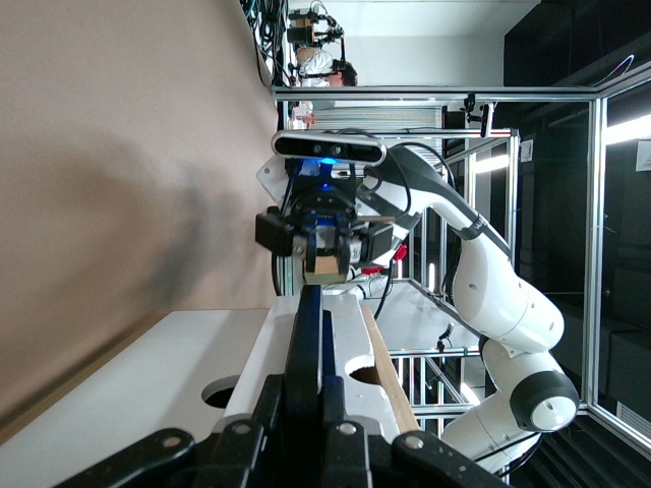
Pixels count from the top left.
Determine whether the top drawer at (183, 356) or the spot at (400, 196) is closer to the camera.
the top drawer at (183, 356)
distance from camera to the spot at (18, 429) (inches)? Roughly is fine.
roughly 8 inches
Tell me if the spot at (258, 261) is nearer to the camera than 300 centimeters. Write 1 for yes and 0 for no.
1
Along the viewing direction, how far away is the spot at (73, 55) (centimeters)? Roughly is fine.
roughly 26 centimeters
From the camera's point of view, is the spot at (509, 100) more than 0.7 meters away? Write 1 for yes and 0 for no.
1
